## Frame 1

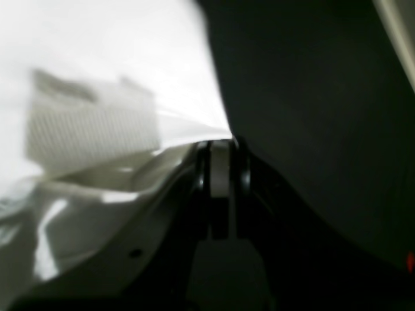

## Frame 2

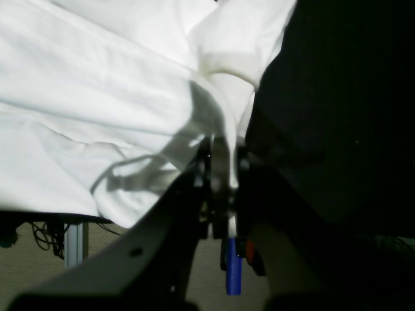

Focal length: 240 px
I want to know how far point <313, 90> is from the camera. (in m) 0.238 meters
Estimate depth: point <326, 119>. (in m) 0.245 meters
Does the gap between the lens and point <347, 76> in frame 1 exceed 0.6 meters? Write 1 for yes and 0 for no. 0
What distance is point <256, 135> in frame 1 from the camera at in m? 0.266 meters
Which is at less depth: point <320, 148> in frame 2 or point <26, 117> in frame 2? Point <26, 117> in frame 2
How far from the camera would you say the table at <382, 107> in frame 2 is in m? 0.255 meters
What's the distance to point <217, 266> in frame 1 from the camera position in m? 0.217 meters
